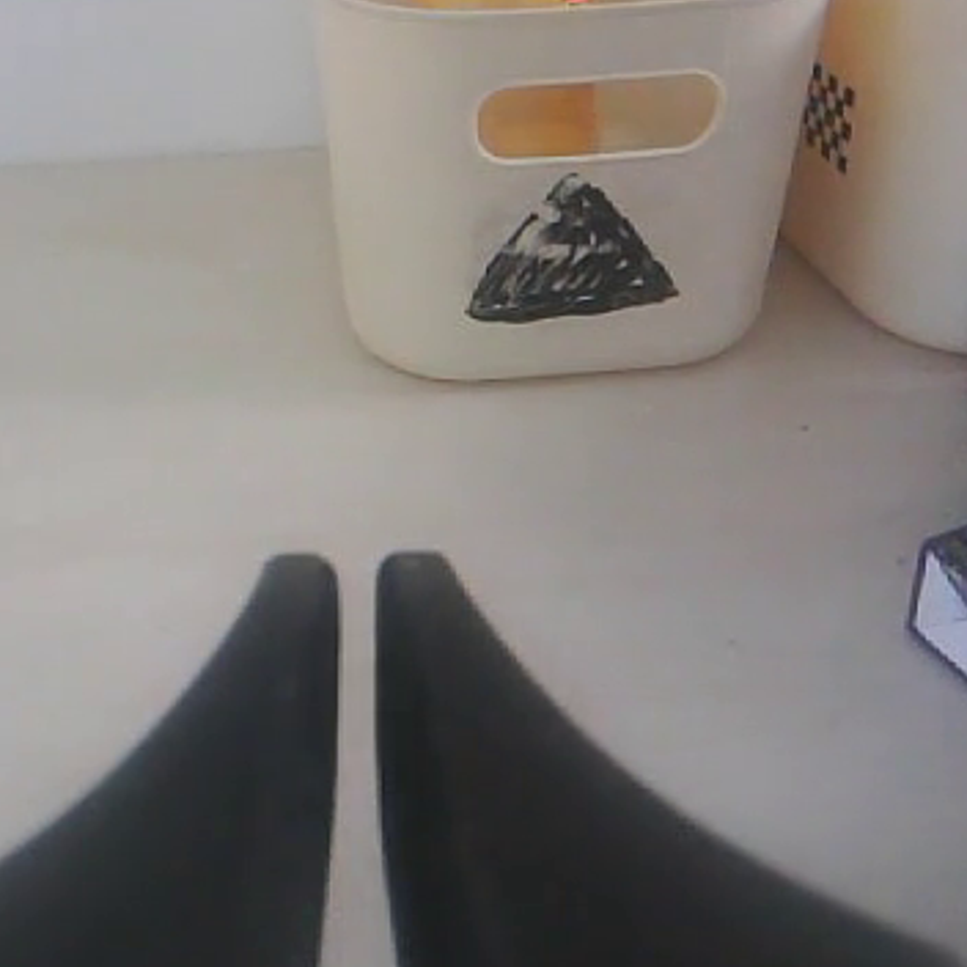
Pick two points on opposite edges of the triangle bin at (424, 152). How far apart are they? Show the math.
Real size: about 15.7 cm
Edges: (324, 120), (807, 93)
Size in pixels = sqrt((807 - 324)^2 + (120 - 93)^2) = 484 px
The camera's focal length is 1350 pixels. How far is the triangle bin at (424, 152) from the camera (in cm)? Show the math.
Distance from the camera = focal length * real size / size in pixels = 1350 * 15.7 / 484 = 43.8 cm
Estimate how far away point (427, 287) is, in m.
0.47
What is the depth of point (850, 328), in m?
0.52
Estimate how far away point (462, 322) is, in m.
0.47
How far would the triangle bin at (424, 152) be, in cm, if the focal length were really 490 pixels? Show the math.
Distance from the camera = focal length * real size / size in pixels = 490 * 15.7 / 484 = 15.9 cm
